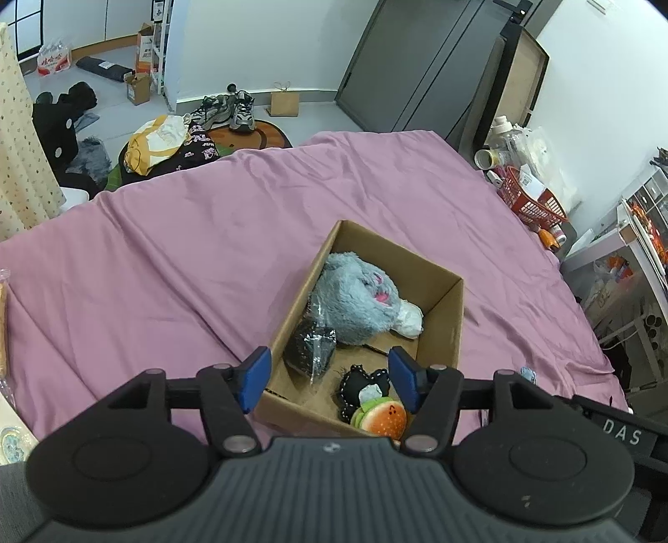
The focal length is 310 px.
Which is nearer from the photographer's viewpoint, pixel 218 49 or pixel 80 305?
pixel 80 305

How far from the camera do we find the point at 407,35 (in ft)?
3.628

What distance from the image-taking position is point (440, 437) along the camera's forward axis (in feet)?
0.203

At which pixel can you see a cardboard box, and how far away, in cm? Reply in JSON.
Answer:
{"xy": [446, 329], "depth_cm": 31.2}

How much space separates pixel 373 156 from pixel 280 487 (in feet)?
1.942

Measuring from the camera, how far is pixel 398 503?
4.3 cm

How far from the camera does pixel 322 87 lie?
1.509 meters

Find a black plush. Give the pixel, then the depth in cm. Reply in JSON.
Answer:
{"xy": [366, 387], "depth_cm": 29.2}

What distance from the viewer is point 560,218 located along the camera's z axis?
25.47 inches

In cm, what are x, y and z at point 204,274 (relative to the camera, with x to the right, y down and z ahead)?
(-14.6, -0.5, 34.1)

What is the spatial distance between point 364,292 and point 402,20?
150.2cm

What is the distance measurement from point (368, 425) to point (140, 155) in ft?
3.255

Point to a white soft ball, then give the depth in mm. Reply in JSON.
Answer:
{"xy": [408, 319], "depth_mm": 356}

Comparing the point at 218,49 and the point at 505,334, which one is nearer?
the point at 505,334

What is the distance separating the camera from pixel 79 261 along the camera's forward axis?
11.32 inches

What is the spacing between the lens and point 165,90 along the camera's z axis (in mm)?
1141

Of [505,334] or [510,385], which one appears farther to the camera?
[505,334]

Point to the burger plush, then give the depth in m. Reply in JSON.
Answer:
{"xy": [381, 420], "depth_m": 0.262}

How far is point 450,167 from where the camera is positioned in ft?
2.125

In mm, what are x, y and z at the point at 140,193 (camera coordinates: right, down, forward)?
(-263, -119, 361)

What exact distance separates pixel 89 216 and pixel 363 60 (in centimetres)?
159.4

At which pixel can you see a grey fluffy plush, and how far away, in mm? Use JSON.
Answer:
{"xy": [355, 298], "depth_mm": 299}
